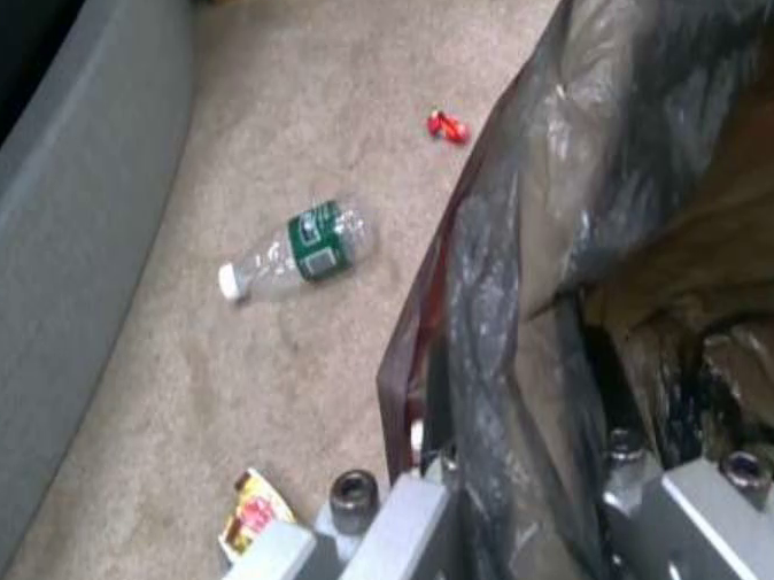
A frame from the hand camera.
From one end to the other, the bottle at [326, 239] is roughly 18.8 cm.
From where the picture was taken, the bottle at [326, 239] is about 68.0 cm away.
